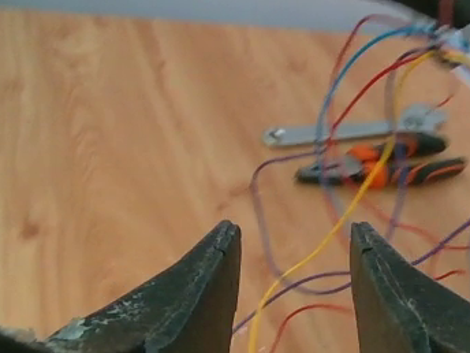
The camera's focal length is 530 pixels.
Align with the pliers: left or right? Return JSON.
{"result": "right"}
How far in the gripper's pointing direction does the pliers lie beyond the fingertips in centimetres? Roughly is fine. Return JSON.
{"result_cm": 25}
